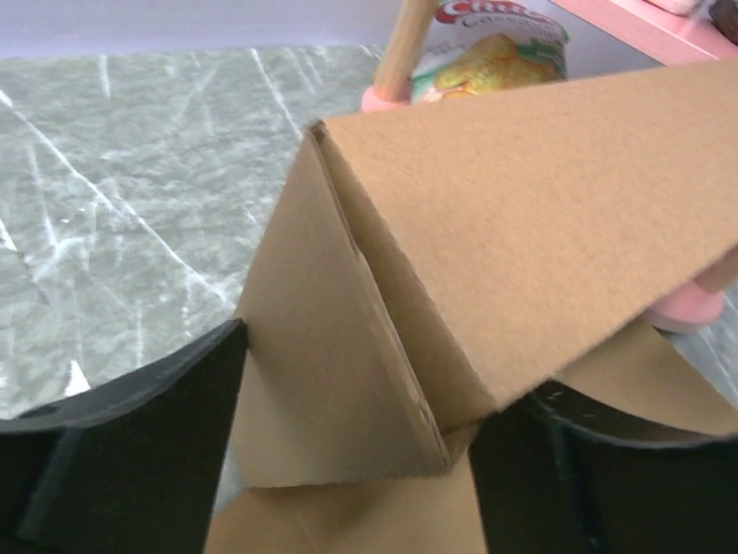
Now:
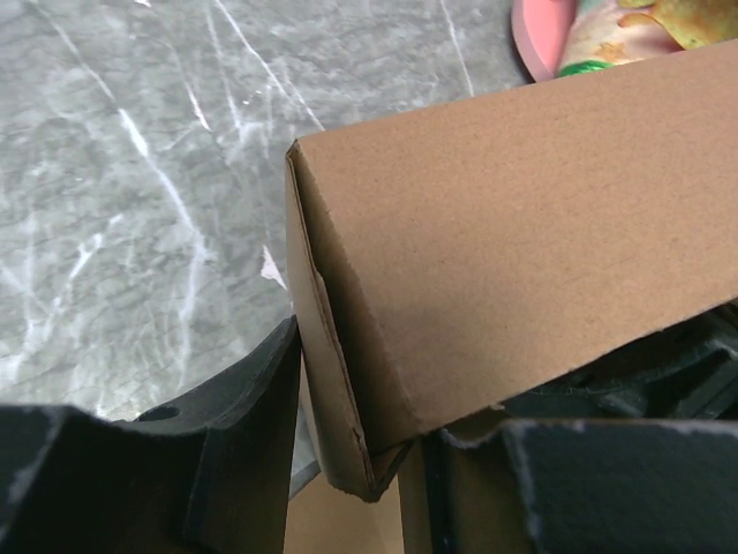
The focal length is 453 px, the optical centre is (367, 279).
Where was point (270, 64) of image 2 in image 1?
[98, 184]
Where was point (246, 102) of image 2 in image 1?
[65, 220]
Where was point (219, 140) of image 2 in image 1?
[28, 259]
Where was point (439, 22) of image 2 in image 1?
[287, 133]
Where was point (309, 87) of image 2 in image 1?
[142, 199]
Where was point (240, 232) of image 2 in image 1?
[42, 350]
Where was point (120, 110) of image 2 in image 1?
out of view
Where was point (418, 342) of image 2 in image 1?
moved
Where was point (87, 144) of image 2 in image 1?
out of view
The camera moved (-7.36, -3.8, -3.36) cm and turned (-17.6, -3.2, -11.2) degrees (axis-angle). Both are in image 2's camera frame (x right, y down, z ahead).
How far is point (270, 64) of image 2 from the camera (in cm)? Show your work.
Match in image 1: (98, 184)
Lens distortion: small
With the camera's turn undone = (98, 184) rotated by (17.6, 3.2, 11.2) degrees = (137, -27)
Shift in x = 137 - 270 = -133 px
Pixels from centre = 137 - 367 = -230 px
Depth = (focal length * move right - pixels from centre * move ahead) / shift = (453 * (-7.36) - (-230) * (-3.36)) / (-133) = (-3334.08 - 772.8) / (-133) = -4106.88 / (-133) = 30.9 cm
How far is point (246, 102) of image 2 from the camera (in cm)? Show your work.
Match in image 1: (65, 220)
Lens distortion: small
With the camera's turn undone = (65, 220) rotated by (17.6, 3.2, 11.2) degrees = (101, 11)
Shift in x = 101 - 246 = -145 px
Pixels from centre = 101 - 367 = -266 px
Depth = (focal length * move right - pixels from centre * move ahead) / shift = (453 * (-7.36) - (-266) * (-3.36)) / (-145) = (-3334.08 - 893.76) / (-145) = -4227.84 / (-145) = 29.2 cm
